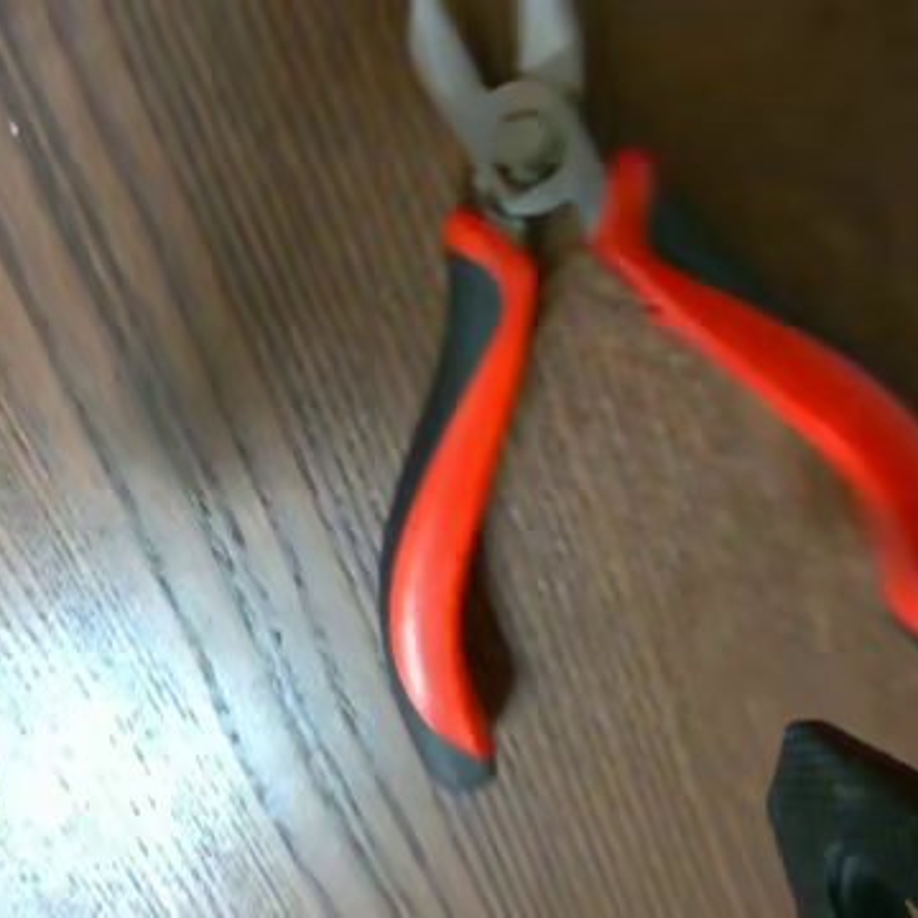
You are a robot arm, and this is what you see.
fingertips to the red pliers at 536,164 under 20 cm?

yes

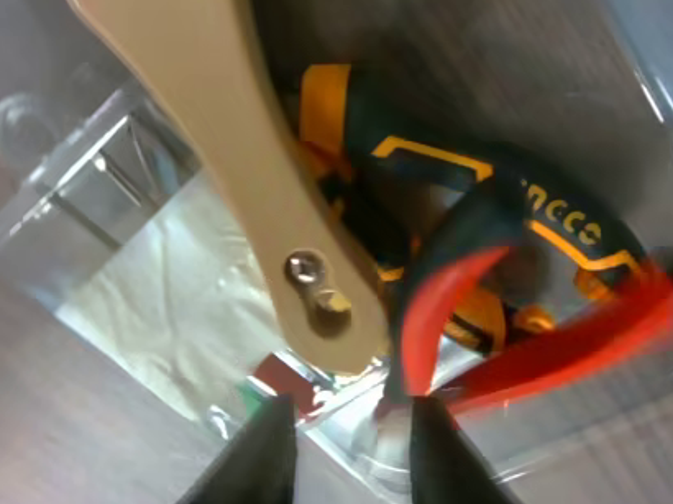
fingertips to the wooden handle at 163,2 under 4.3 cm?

no

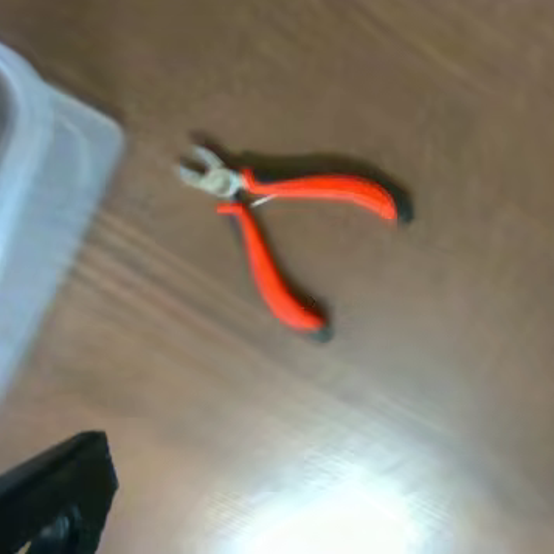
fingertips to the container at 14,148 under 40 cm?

yes

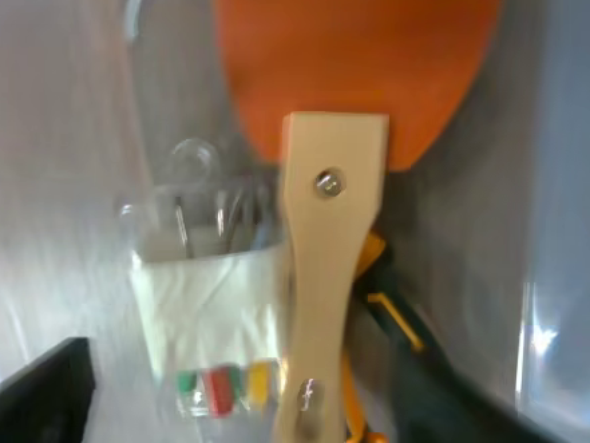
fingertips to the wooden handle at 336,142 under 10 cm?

yes

